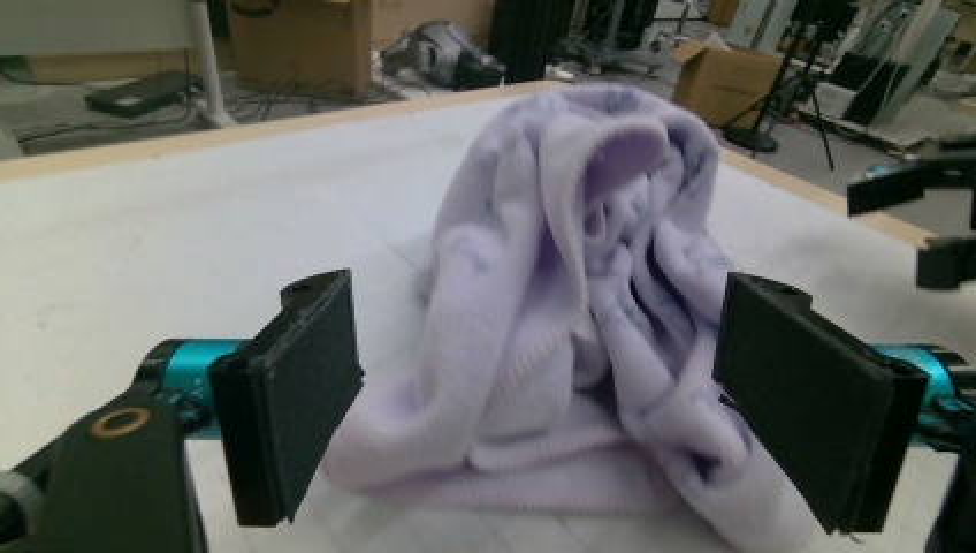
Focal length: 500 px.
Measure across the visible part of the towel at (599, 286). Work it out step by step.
True size ≈ 16.4 cm
Edge pixels: (565, 510), (630, 89)
Size in pixels = √((630 - 565)² + (510 - 89)²) = 426 px
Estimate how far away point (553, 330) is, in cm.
15.8
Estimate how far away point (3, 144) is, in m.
1.42
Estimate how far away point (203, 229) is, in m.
0.27
